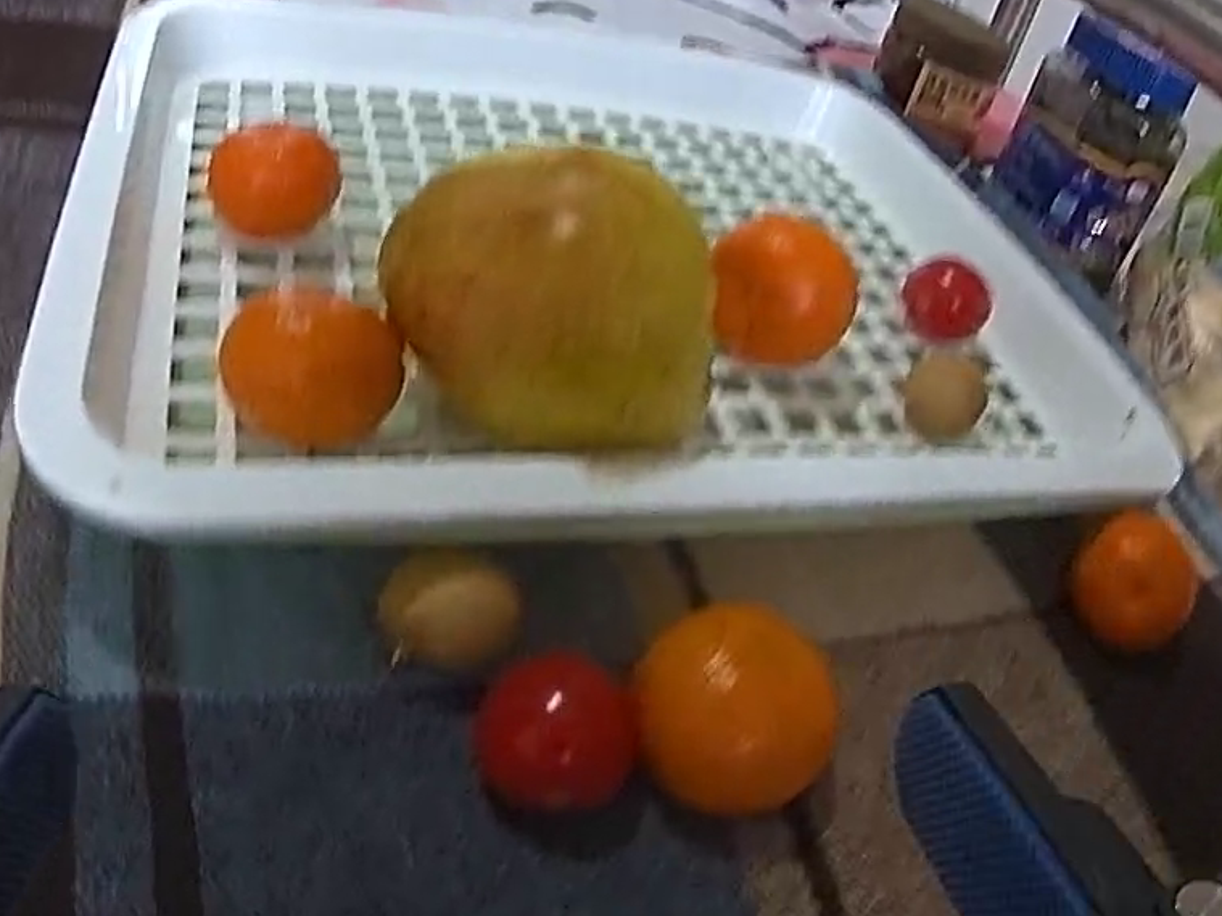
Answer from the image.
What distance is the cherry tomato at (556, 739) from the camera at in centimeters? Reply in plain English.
Along the camera's viewing axis, the cherry tomato at (556, 739) is 16.2 cm out.
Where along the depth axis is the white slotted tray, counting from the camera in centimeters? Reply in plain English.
In this image, the depth of the white slotted tray is roughly 40.1 cm.
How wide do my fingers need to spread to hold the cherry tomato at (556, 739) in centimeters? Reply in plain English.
The cherry tomato at (556, 739) has a width of 2.9 cm.
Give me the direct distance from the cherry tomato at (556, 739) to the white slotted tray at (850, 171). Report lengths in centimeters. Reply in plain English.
The distance from the cherry tomato at (556, 739) to the white slotted tray at (850, 171) is 32.2 cm.
